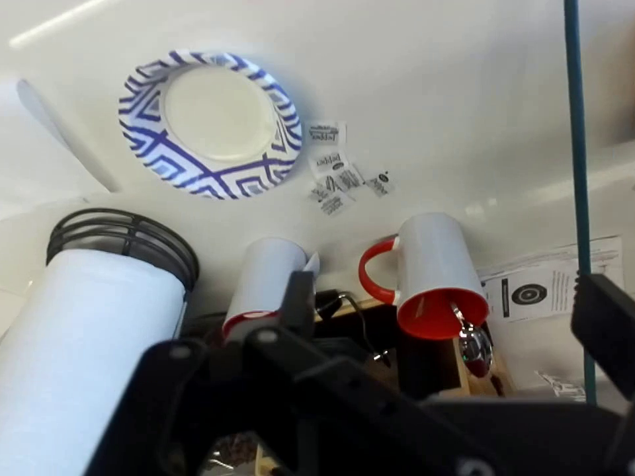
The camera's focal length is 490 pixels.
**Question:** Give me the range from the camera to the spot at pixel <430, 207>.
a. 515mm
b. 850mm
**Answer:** a

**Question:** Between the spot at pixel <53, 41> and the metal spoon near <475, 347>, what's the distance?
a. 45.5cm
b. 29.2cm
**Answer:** a

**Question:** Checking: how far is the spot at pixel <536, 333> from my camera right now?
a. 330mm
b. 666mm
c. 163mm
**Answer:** b

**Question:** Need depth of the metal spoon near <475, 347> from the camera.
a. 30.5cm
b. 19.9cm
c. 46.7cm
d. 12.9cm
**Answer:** c

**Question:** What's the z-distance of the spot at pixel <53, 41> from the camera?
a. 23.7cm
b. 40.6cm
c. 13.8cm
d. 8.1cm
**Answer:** b

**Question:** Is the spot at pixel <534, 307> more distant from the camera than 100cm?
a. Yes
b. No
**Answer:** b

